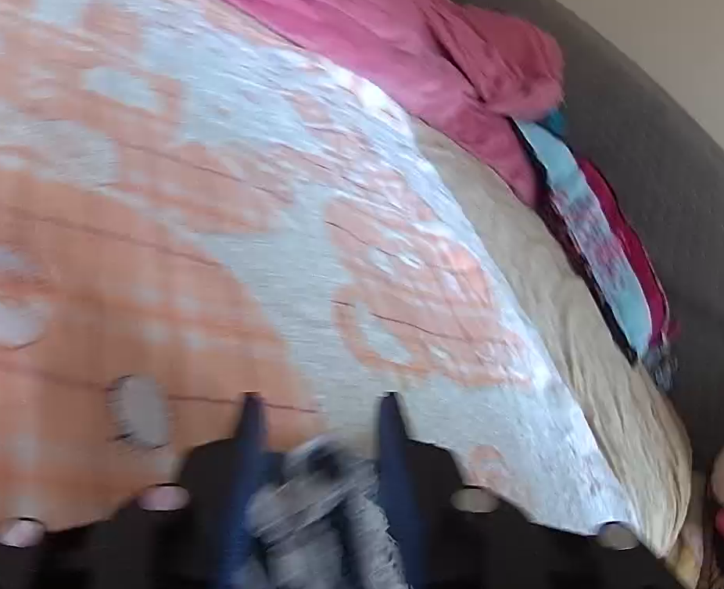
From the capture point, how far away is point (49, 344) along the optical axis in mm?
153

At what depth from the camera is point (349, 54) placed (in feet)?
2.230

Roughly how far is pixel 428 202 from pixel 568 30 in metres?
1.581

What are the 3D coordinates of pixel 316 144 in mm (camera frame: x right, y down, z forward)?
(-41, -138, 428)

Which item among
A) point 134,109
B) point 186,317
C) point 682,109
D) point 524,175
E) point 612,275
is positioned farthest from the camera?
point 682,109

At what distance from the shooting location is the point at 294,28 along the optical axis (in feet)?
2.046

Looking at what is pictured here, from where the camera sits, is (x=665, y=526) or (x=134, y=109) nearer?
(x=134, y=109)

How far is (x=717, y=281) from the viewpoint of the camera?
3.627ft

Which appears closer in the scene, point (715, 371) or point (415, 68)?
point (415, 68)

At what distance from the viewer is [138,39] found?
334mm

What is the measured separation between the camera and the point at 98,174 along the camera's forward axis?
22.0cm

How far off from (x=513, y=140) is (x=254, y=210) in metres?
0.931

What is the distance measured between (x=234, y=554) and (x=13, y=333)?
0.137 m

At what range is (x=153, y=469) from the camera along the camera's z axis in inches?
6.13

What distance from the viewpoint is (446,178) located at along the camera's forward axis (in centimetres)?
68.9

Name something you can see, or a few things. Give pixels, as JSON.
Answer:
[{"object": "lace hem", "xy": [335, 522]}]

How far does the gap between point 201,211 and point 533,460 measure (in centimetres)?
29.9

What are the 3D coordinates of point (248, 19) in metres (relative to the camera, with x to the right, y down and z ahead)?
(-0.151, -0.384, 0.579)
